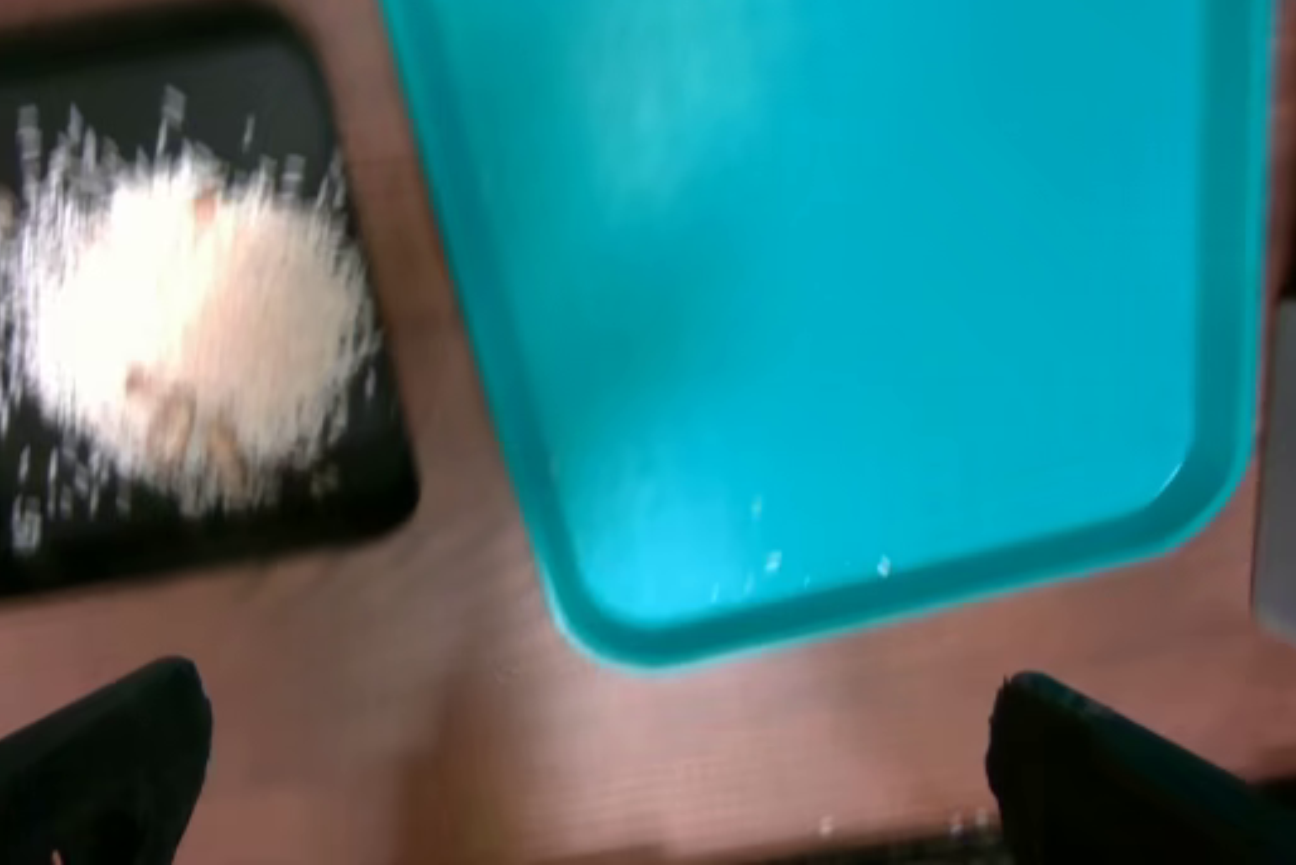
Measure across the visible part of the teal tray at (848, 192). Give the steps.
True size: about 31.6 cm
Opposite edges: (465, 312), (1259, 312)
Size in the image = 1259 - 465 = 794 px
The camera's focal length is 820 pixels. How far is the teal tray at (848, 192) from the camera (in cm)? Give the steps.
Distance from the camera = focal length * true size / size in the image = 820 * 31.6 / 794 = 32.6 cm
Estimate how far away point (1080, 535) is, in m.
0.36
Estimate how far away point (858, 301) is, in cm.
32.5
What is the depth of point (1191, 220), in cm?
32.6
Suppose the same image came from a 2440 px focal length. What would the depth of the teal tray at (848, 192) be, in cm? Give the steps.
Distance from the camera = focal length * true size / size in the image = 2440 * 31.6 / 794 = 97.1 cm
